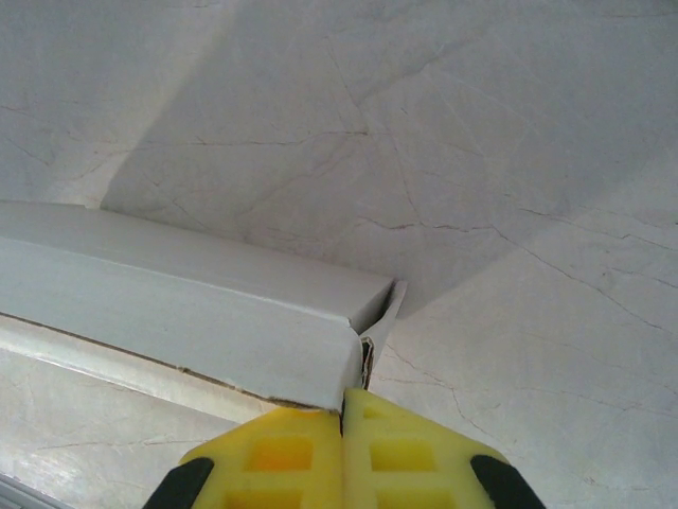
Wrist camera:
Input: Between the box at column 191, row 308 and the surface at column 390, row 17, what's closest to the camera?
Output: box at column 191, row 308
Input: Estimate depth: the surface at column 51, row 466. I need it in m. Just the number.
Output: 0.279
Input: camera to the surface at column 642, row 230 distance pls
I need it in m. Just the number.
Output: 0.196
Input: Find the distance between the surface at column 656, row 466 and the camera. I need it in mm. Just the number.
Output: 198
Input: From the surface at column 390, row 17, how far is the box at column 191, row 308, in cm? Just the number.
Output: 19.3
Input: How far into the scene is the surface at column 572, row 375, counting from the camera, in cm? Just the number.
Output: 20.5
